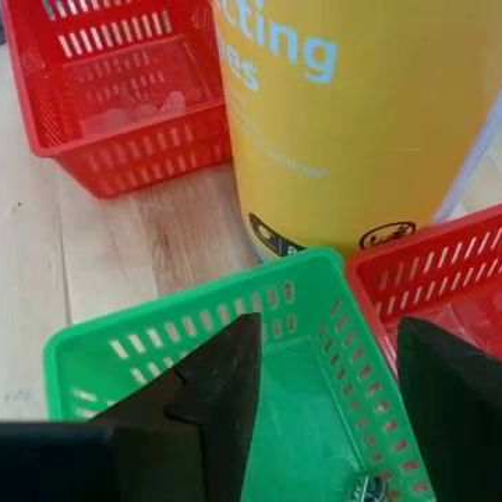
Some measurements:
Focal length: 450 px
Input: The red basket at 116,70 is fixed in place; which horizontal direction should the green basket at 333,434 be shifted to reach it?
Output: left
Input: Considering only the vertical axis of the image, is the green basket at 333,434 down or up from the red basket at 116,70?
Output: down
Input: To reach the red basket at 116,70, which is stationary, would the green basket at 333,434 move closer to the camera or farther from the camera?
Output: farther
